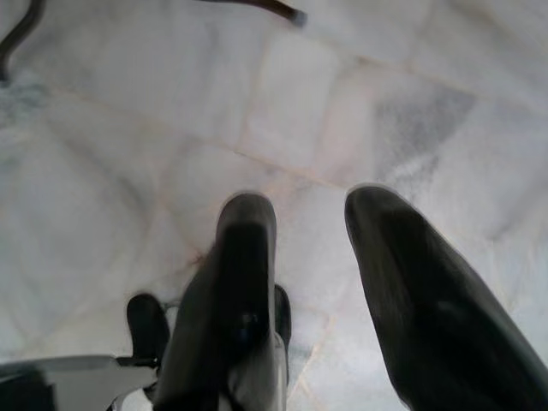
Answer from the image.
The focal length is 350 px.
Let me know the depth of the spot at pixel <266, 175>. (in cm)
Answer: ~64.1 centimeters
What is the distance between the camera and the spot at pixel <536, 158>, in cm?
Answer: ~60.1 centimeters
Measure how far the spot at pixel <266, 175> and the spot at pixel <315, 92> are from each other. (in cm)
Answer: ~18.1 centimeters
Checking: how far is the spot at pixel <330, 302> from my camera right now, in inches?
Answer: ~24.1 inches
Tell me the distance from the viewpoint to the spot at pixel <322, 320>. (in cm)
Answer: ~61.0 centimeters
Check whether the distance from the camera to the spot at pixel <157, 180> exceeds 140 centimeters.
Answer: Nope
